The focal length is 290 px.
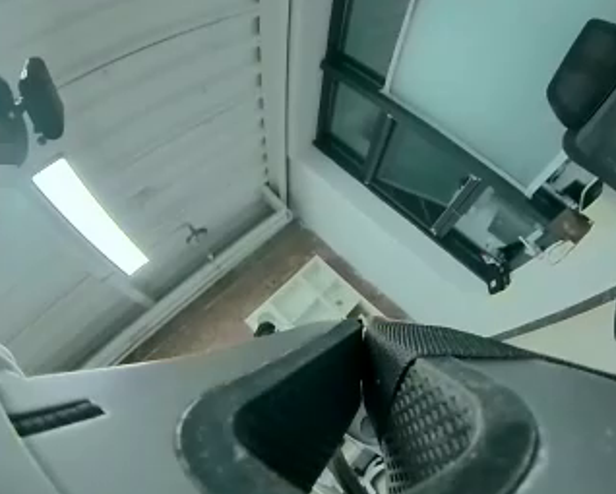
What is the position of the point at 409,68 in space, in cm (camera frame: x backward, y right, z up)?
(-160.5, 64.6, 115.4)

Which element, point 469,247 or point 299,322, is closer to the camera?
point 469,247

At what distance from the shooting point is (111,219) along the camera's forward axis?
1.693 metres

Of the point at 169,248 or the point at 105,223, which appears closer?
the point at 105,223

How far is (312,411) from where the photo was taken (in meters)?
0.095

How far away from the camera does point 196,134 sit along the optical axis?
2169 millimetres

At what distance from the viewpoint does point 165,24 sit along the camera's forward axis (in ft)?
4.376

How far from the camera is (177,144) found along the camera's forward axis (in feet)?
6.891

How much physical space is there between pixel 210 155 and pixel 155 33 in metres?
1.171

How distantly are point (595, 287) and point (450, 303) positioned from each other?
130.2 centimetres

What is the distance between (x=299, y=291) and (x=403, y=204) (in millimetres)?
1419

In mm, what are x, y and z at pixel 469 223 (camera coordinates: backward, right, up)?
(-2273, 1367, 155)

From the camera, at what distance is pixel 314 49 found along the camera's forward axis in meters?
1.900

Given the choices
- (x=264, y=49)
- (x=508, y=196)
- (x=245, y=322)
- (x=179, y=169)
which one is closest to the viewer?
(x=508, y=196)

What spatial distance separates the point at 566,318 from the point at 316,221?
2.599 m

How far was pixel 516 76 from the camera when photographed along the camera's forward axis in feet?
3.761

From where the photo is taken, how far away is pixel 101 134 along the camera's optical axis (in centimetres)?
160.6

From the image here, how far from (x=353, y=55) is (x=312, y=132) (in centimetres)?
94.8

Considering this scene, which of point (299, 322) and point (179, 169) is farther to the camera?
point (299, 322)

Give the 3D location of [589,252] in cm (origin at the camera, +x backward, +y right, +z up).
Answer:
(-120.2, 152.2, -12.0)

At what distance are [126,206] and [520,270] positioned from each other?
3.043 m

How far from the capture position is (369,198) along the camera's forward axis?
8.700 feet

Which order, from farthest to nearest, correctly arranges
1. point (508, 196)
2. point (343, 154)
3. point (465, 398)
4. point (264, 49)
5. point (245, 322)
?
point (245, 322), point (343, 154), point (264, 49), point (508, 196), point (465, 398)
